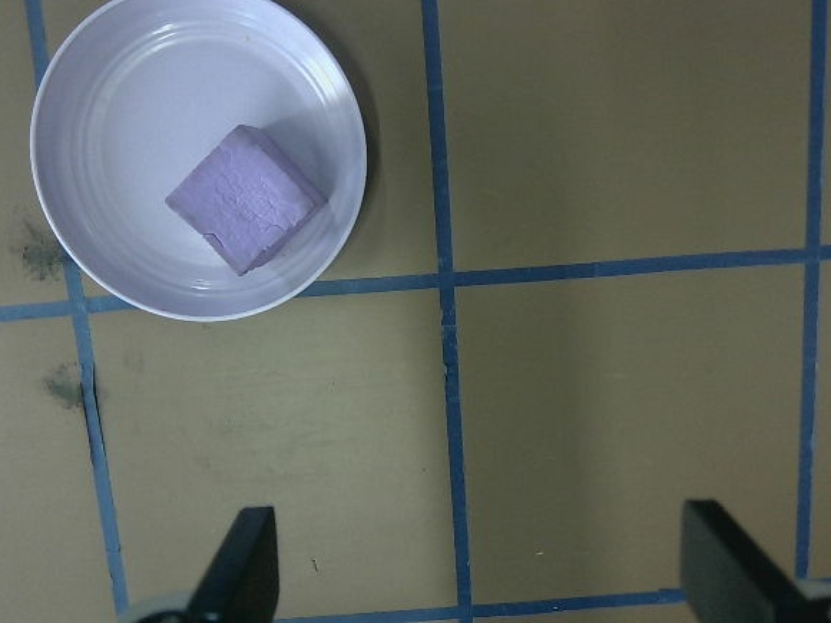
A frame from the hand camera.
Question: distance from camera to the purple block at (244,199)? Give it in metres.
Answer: 0.356

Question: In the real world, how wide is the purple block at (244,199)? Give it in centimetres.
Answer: 6.1

